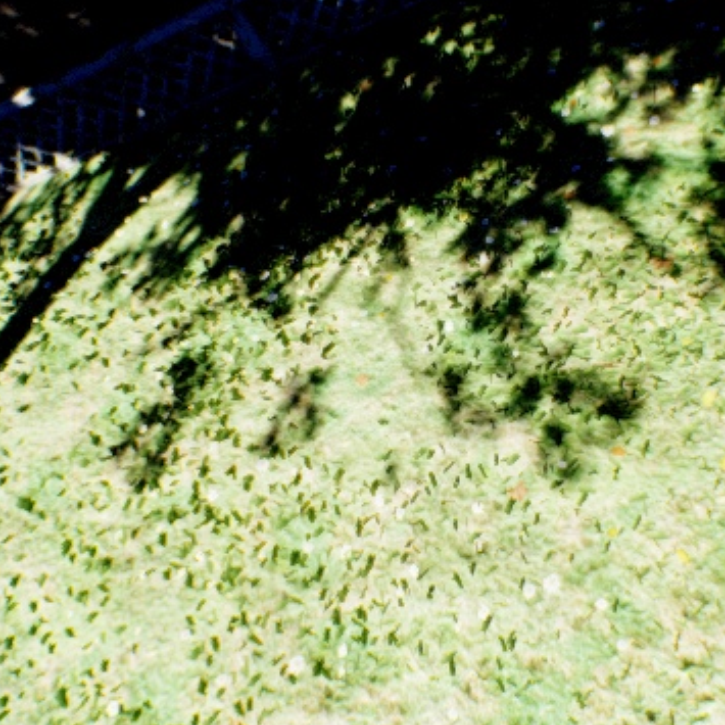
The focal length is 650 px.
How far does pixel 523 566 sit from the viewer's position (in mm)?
3989

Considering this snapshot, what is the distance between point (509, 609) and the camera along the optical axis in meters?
3.91

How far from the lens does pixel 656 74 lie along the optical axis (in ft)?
17.4

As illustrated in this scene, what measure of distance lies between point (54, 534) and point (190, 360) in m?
1.80

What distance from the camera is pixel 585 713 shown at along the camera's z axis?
3.49 metres

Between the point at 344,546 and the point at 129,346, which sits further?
the point at 129,346

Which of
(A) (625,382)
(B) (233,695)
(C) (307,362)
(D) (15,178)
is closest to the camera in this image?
(A) (625,382)

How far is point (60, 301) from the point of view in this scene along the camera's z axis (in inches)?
295

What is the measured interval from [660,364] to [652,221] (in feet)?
4.08

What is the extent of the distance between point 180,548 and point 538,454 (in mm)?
2809

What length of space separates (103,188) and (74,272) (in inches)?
49.9

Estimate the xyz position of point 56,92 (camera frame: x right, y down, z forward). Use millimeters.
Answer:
(-3440, -3102, 7916)

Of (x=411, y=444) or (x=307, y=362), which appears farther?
(x=307, y=362)

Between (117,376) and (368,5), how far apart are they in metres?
4.79

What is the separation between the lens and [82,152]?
350 inches

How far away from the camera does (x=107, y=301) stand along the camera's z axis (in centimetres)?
713

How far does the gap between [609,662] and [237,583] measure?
8.56 feet

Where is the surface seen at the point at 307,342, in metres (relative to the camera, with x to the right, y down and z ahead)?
(-0.43, -0.18, 5.60)

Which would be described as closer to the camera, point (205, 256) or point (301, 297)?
point (301, 297)

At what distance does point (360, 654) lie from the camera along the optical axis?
4.21m

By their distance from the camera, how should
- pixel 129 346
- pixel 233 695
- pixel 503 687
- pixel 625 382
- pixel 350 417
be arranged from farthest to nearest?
pixel 129 346 → pixel 350 417 → pixel 233 695 → pixel 625 382 → pixel 503 687

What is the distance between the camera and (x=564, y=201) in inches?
202

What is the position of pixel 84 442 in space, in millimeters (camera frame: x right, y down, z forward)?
(-2439, 702, 6267)
